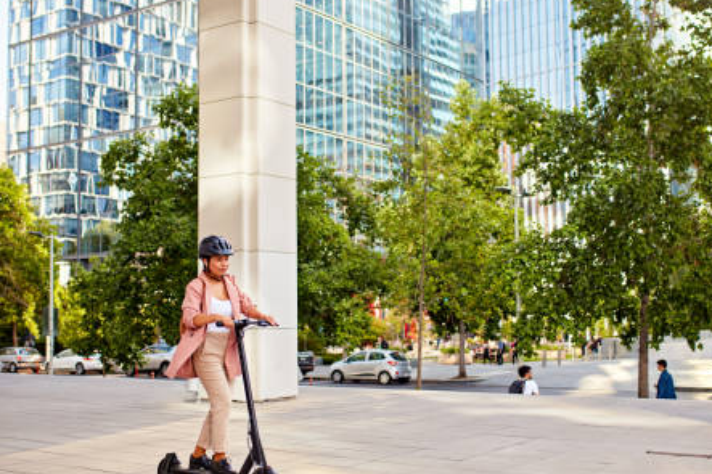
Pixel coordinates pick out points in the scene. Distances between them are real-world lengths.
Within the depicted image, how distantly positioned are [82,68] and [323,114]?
19.1 meters

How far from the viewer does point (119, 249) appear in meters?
26.0

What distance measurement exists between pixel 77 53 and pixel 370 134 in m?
23.2

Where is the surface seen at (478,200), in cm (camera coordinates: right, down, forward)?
(419, -127, 2941)

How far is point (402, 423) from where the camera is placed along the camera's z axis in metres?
11.5

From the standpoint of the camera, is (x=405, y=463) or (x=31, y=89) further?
(x=31, y=89)

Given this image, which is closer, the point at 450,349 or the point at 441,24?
the point at 450,349

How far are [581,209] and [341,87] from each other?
4819 centimetres

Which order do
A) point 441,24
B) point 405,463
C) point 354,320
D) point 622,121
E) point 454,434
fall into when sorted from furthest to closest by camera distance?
point 441,24 > point 354,320 > point 622,121 > point 454,434 > point 405,463

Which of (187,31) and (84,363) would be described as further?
(187,31)

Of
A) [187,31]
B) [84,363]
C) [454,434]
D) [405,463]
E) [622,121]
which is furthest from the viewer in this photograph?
[187,31]

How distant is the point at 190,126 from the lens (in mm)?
27762

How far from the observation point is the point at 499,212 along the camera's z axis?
99.8 feet

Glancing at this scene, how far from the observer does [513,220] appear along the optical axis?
32665 mm

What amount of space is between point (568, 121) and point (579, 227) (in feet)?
7.93

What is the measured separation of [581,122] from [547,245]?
2.80 m

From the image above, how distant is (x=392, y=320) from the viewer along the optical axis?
151ft

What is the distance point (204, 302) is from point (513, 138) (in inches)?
567

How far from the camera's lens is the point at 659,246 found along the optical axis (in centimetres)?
1818

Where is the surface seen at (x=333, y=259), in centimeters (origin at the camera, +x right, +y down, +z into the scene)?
(-72, 72, 2744)

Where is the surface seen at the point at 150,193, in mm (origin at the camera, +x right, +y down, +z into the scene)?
(-6180, -1301, 26008)

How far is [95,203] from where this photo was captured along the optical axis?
222 ft

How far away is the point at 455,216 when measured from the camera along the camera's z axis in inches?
1016
